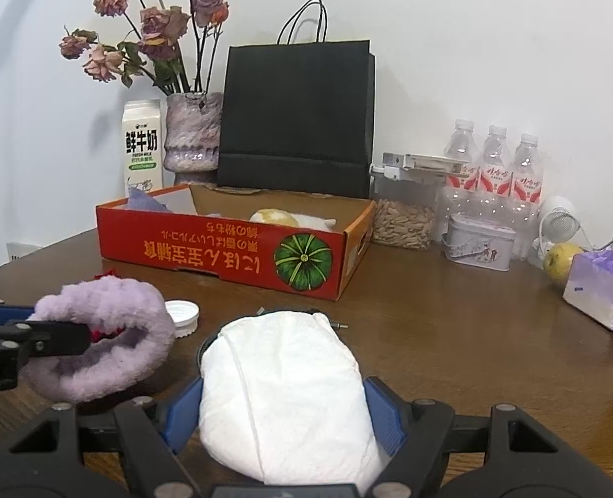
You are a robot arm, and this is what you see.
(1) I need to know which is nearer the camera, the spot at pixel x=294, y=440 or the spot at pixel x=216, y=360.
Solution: spot at pixel x=294, y=440
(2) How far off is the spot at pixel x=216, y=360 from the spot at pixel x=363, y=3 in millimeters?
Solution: 687
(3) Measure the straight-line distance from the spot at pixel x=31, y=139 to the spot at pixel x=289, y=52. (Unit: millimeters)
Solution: 869
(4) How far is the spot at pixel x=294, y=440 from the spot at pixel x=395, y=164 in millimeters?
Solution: 496
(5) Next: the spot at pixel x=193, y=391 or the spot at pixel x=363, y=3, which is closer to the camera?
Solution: spot at pixel x=193, y=391
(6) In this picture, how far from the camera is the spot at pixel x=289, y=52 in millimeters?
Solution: 547
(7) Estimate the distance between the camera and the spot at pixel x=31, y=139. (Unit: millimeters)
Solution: 875
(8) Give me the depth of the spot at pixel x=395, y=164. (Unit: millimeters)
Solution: 546
